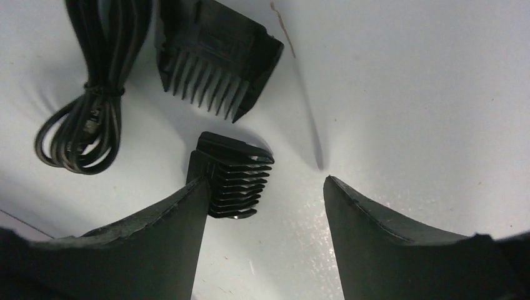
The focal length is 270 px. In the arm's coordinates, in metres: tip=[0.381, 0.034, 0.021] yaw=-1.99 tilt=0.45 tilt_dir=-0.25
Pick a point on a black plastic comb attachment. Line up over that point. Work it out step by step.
Black plastic comb attachment: at (227, 160)
Going straight down, the gripper lands at: (267, 175)
Offset right in the image ≈ -0.020 m
Offset up in the image ≈ 0.013 m
Image right, in the arm's axes = (cos(yaw), sin(yaw)) = (cos(-1.99), sin(-1.99)) = (-0.407, -0.913)
Image up, in the arm's axes = (-sin(yaw), cos(yaw)) = (0.913, -0.407)
Move = offset right · image right + offset up · image up = -0.020 · (-0.407, -0.913) + 0.013 · (0.913, -0.407) = (0.020, 0.013) m
New position = tip + move = (0.381, 0.034) + (0.020, 0.013) = (0.401, 0.047) m
Length of the move = √(0.020² + 0.013²) = 0.024 m
Lined up before moving (within 0.02 m)? 0.024 ≥ 0.02, so no
